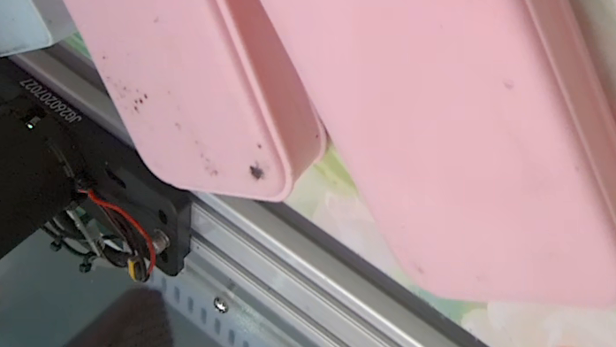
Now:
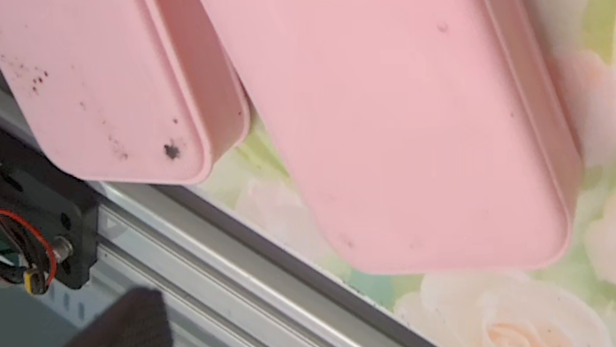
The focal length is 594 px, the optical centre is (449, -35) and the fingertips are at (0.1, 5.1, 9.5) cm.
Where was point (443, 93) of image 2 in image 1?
[508, 143]
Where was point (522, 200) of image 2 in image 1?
[586, 246]
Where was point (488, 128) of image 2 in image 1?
[552, 179]
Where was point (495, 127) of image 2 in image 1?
[559, 179]
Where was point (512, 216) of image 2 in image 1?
[576, 260]
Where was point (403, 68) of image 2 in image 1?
[469, 117]
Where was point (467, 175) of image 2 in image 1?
[531, 219]
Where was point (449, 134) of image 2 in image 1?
[514, 180]
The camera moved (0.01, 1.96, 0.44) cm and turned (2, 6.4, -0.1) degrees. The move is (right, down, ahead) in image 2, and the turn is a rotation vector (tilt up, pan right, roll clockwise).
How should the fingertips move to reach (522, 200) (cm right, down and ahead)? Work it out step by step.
In image 1: (586, 246)
Lens distortion: small
Without the rotation = (586, 246) rotated by (-2, -6.4, 0.1) degrees = (519, 266)
Disparity in y = 266 - 200 = 66 px
Pixels from centre = 266 - (-35) = 301 px
Depth = (focal length · move down - pixels from centre · move ahead) / disparity = (594 · 1.96 - 301 · 0.44) / 66 = (1164.24 - 132.44) / 66 = 1031.8 / 66 = 15.6 cm
Right of the camera ≈ 1.9 cm
Down from the camera ≈ 5.7 cm
Offset = (right, down, depth) - fingertips = (1.9, 5.7, 15.6) - (0.1, 5.1, 9.5) = (1.8, 0.6, 6.1) cm
Would the fingertips close on that exact spot? no
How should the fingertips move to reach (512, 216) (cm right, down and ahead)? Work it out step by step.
In image 1: (576, 260)
Lens distortion: small
Without the rotation = (576, 260) rotated by (-2, -6.4, 0.1) degrees = (509, 281)
Disparity in y = 281 - 216 = 65 px
Pixels from centre = 281 - (-35) = 316 px
Depth = (focal length · move down - pixels from centre · move ahead) / disparity = (594 · 1.96 - 316 · 0.44) / 65 = (1164.24 - 139.04) / 65 = 1025.2 / 65 = 15.8 cm
Right of the camera ≈ 1.7 cm
Down from the camera ≈ 6.1 cm
Offset = (right, down, depth) - fingertips = (1.7, 6.1, 15.8) - (0.1, 5.1, 9.5) = (1.6, 1.0, 6.3) cm
Would the fingertips close on that exact spot? no
